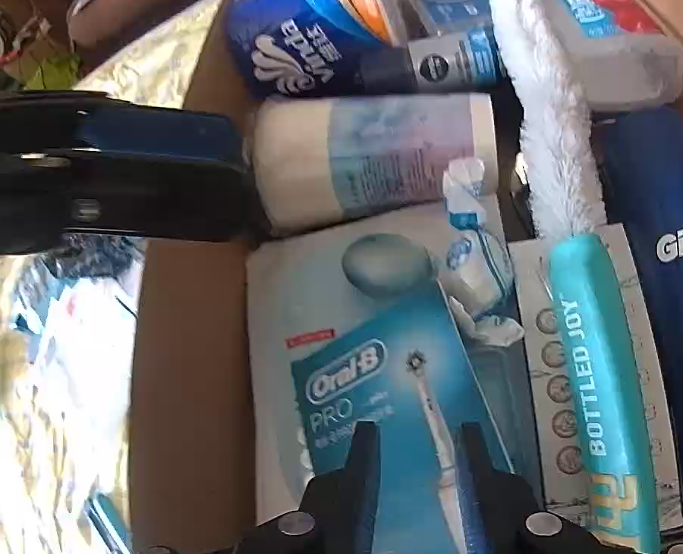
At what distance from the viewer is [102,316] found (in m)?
0.289

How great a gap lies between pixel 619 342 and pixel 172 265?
0.181 m

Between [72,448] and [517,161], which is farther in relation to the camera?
[72,448]

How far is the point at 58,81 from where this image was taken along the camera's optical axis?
1.184 metres

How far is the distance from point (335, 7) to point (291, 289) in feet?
0.542

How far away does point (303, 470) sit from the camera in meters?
0.196

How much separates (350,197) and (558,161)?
104mm

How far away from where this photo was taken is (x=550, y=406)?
0.160 metres

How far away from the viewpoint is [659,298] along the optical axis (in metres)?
0.152

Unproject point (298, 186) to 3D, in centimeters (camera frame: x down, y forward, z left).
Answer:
(-4.5, 23.0, 2.2)

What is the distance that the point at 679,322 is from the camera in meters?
0.141

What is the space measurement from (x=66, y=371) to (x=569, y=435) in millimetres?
322

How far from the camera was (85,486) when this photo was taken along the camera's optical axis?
30.6 centimetres

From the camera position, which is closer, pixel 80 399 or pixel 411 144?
pixel 411 144

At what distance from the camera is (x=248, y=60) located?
0.884ft

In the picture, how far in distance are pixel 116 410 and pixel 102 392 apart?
16mm

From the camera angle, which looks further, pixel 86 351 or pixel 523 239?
pixel 86 351

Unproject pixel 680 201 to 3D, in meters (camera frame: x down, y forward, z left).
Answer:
(-0.033, 0.147, -0.131)

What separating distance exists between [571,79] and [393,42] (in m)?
0.119

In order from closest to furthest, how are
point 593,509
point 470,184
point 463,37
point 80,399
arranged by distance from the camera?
point 593,509
point 470,184
point 463,37
point 80,399

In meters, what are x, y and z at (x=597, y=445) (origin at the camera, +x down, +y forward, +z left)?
(0.055, 0.129, -0.083)

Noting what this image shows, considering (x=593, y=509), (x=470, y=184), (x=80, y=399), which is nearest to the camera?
(x=593, y=509)

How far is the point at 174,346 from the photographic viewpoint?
189 millimetres
